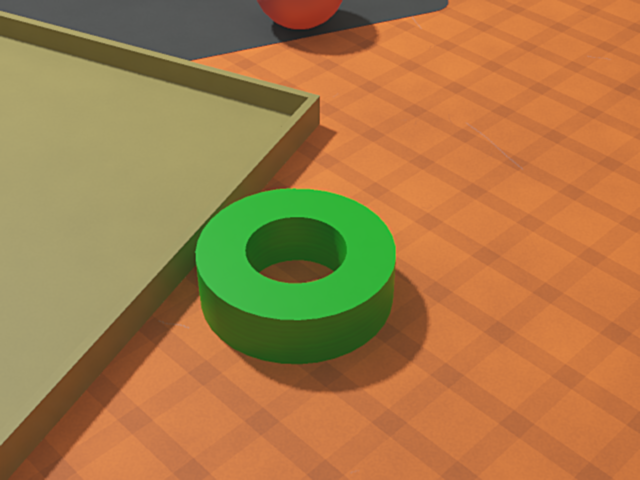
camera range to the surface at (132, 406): 28.2 cm
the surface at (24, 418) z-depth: 26.1 cm
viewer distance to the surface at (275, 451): 27.0 cm
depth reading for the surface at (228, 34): 44.9 cm
